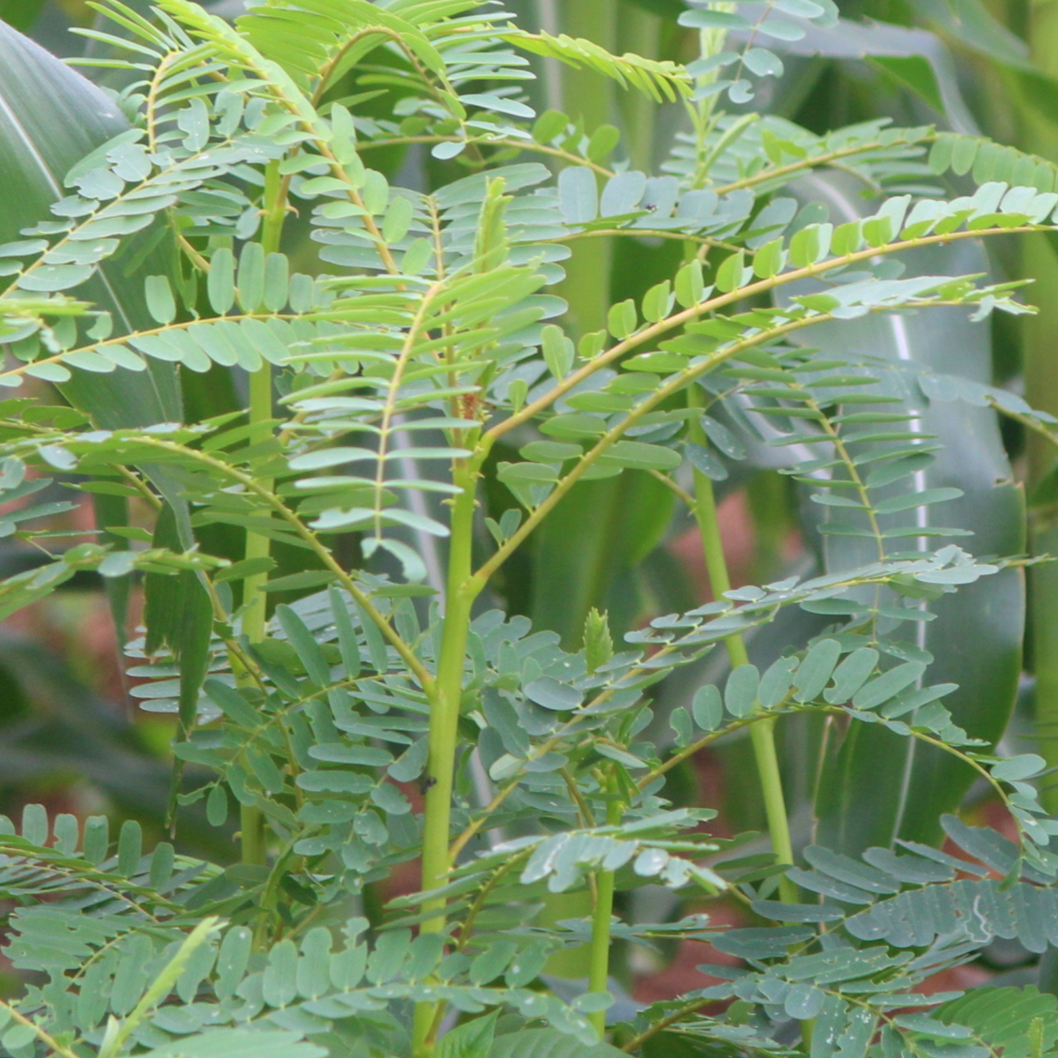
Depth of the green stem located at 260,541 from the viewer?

About 29.6 inches from the camera.

